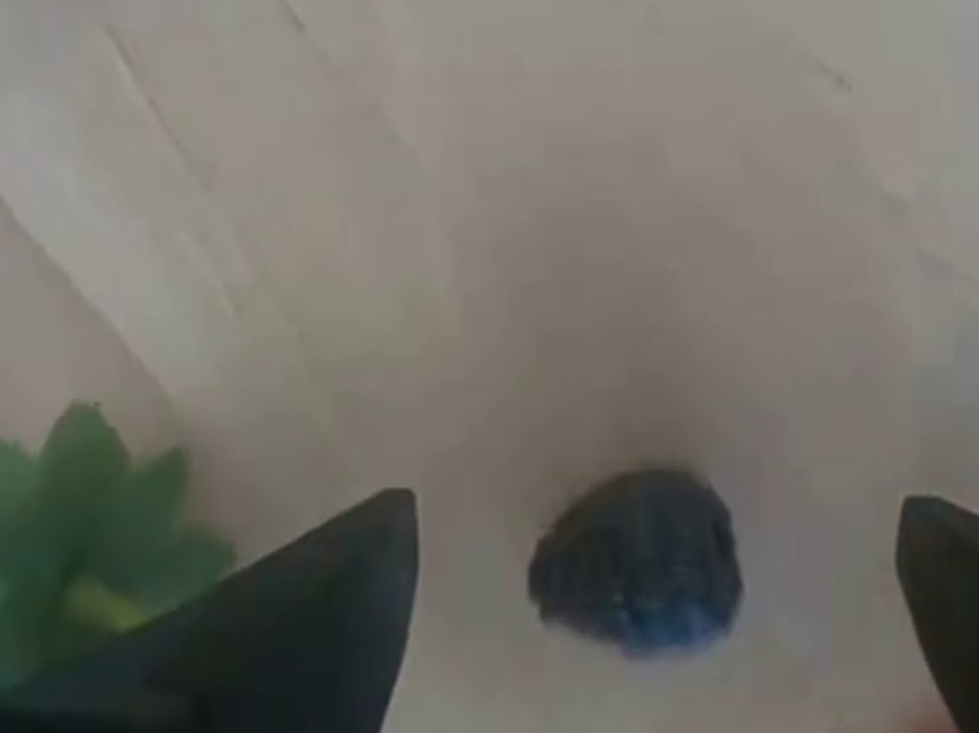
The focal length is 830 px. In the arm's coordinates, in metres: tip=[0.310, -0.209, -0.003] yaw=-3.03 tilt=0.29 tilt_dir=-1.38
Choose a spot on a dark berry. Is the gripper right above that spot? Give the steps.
Dark berry: at (637, 563)
Spot straight below the gripper: (662, 553)
Offset right in the image ≈ -0.004 m
Offset up in the image ≈ 0.000 m
Image right, in the arm's axes = (cos(yaw), sin(yaw)) = (cos(-3.03), sin(-3.03)) = (-0.994, -0.111)
Image up, in the arm's axes = (-sin(yaw), cos(yaw)) = (0.111, -0.994)
Move = offset right × image right + offset up × image up = -0.004 × (-0.994, -0.111) + 0.000 × (0.111, -0.994) = (0.004, 0.000) m
Target = tip + move = (0.310, -0.209) + (0.004, 0.000) = (0.314, -0.209) m
Length of the move = √(0.004² + 0.000²) = 0.004 m
Lined up (within 0.02 m)? 0.004 < 0.02, so yes
